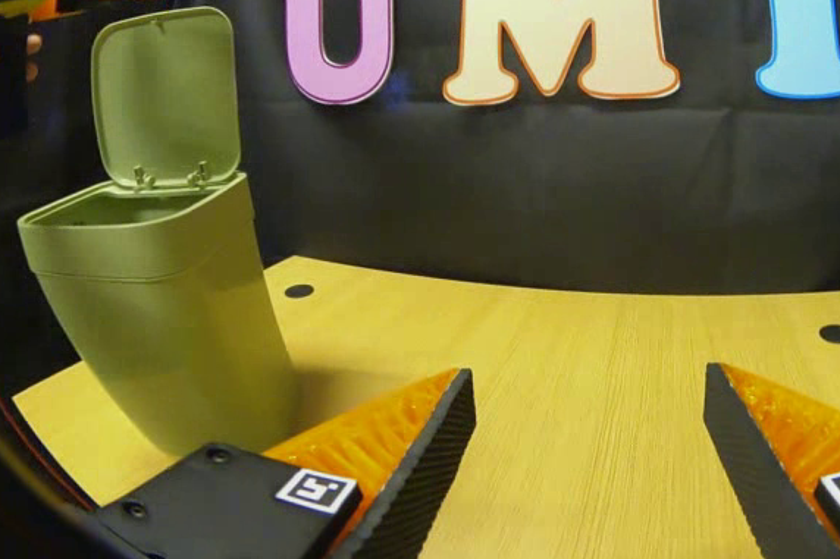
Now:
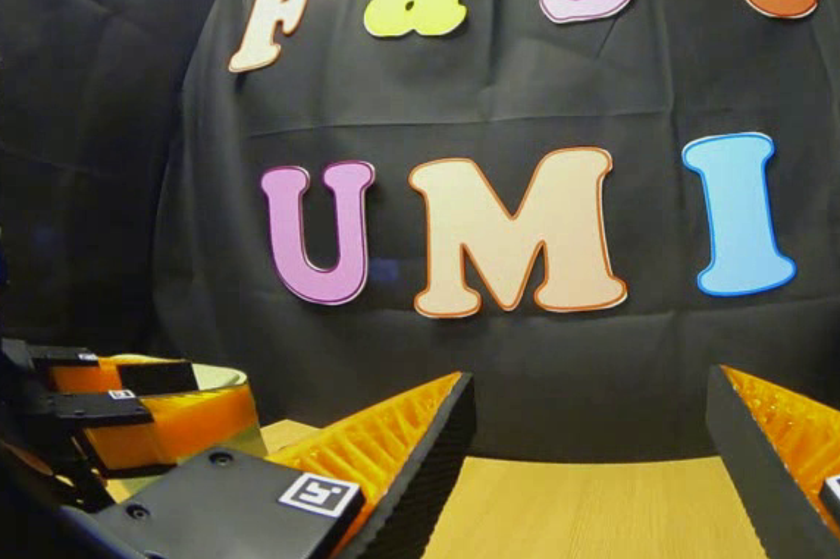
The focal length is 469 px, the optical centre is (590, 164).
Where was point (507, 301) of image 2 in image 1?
[547, 85]
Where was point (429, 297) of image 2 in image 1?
[460, 81]
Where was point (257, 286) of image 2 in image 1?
[267, 98]
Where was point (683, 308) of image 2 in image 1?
[739, 107]
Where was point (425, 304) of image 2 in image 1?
[455, 90]
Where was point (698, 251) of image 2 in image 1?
[758, 45]
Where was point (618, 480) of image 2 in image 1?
[652, 304]
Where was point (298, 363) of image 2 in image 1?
[308, 179]
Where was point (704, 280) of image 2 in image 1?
[763, 77]
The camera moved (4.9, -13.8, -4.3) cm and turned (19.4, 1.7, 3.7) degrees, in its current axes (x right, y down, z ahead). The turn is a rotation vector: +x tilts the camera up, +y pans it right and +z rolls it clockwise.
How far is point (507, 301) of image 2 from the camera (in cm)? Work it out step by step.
In image 1: (547, 85)
Lens distortion: too large to triangulate
Depth by eye ≈ 71.4 cm
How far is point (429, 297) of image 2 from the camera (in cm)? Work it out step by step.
In image 1: (460, 81)
Lens distortion: too large to triangulate
Depth by eye ≈ 72.2 cm
